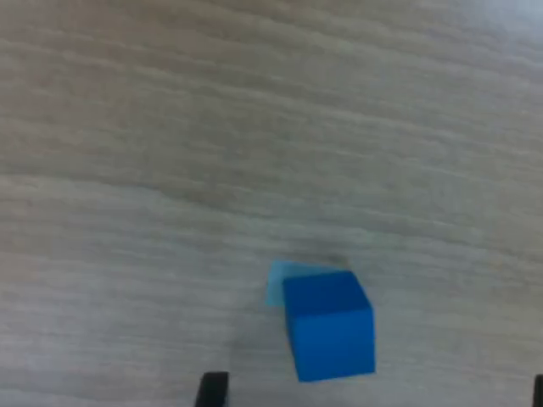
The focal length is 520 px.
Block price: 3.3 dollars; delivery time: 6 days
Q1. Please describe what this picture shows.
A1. A blue cube sits on a pale wood-grain surface with a light blue patch beside it, and dark gripper tips show at the bottom edge.

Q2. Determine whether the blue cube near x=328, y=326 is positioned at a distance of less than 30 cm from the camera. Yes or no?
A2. yes

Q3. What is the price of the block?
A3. 3.3 dollars

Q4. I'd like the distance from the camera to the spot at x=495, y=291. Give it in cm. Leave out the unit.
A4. 19.6

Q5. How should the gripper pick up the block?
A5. Close the fingers gently on two opposite sides of the block, then lift it straight up.

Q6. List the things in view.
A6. Blue cube, light blue patch, wood-grain surface, dark gripper tips

